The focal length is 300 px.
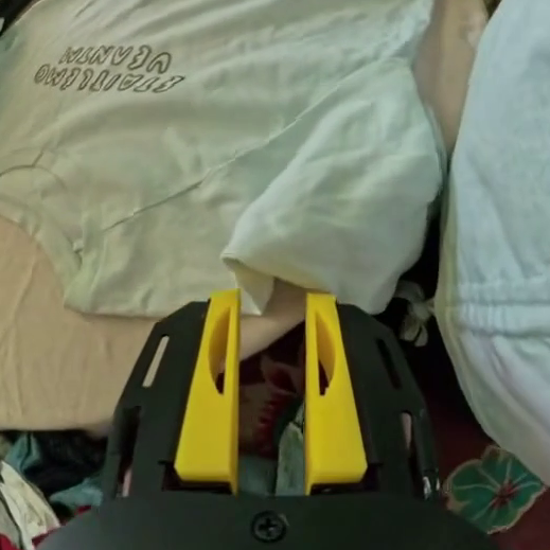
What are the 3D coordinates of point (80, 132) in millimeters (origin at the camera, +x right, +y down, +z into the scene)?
(-176, -132, 221)

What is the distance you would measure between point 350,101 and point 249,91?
8.0 centimetres

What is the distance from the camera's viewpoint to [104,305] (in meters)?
0.209

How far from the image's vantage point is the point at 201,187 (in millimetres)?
211

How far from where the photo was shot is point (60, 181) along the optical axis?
0.219m

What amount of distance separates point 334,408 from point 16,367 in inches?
11.84

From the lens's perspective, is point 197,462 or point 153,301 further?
point 153,301

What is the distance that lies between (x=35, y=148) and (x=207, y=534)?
1.118ft

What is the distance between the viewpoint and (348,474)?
0.191 feet

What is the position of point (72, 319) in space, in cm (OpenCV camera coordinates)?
(-16.6, 3.4, 21.0)

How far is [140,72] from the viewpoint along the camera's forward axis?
0.222 m

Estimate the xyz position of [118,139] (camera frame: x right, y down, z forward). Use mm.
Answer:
(-130, -115, 216)

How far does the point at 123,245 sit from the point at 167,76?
15.1cm

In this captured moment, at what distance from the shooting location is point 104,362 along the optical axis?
205mm

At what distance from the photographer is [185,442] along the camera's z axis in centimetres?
6.3

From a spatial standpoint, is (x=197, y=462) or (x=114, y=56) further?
(x=114, y=56)

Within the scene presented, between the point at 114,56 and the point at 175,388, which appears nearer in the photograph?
the point at 175,388

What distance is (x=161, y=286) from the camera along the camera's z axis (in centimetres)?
20.7

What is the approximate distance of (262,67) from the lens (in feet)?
0.722

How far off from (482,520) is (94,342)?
0.470 meters

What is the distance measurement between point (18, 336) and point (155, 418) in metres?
0.255
